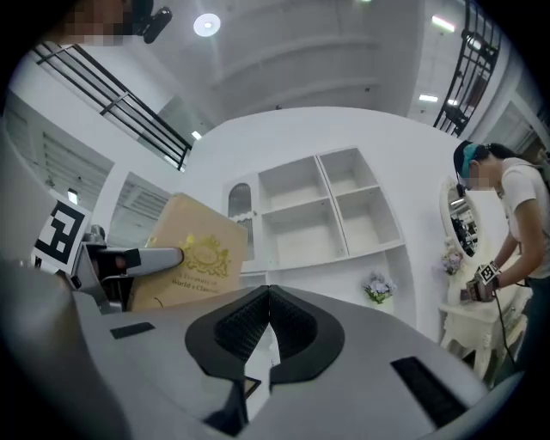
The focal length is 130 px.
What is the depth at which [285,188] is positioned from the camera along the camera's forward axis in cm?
102.1

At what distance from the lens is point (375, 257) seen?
664 millimetres

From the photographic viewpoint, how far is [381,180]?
2.612ft

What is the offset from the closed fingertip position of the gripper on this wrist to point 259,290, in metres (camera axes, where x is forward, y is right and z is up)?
(-0.012, -0.005, -0.004)

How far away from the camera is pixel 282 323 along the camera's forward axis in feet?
0.267

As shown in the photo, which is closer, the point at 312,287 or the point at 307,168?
the point at 312,287

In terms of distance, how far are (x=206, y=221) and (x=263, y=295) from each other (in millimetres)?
159

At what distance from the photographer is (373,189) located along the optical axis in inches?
23.68

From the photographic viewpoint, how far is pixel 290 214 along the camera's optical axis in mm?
795

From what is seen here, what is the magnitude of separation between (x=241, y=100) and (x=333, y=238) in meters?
3.757

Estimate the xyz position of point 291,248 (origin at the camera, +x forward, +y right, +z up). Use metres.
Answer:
(0.865, 0.119, -0.200)

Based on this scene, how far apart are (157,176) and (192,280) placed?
2032 millimetres

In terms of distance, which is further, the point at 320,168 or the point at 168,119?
the point at 168,119

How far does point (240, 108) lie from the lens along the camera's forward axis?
268.6 cm

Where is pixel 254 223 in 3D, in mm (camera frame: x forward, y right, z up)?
(736, -111, -21)

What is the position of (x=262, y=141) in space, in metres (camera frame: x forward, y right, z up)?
(1.391, -0.137, 0.919)

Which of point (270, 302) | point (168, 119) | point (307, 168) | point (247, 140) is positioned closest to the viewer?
point (270, 302)

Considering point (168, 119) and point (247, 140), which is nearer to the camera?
point (247, 140)

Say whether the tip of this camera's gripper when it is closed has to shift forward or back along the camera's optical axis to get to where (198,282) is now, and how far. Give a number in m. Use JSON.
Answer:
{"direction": "forward", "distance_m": 0.063}

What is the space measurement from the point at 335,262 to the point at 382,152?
1030 mm

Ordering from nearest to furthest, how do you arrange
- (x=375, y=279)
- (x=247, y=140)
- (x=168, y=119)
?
1. (x=375, y=279)
2. (x=247, y=140)
3. (x=168, y=119)

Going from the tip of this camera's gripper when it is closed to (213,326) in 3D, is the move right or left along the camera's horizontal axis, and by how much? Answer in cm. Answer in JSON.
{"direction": "left", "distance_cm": 2.2}

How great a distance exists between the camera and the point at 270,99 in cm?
270.5

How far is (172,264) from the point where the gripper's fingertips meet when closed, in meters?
0.126

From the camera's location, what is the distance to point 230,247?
9.01 inches

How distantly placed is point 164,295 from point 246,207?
27.47 inches

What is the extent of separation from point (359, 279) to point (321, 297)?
2.644 ft
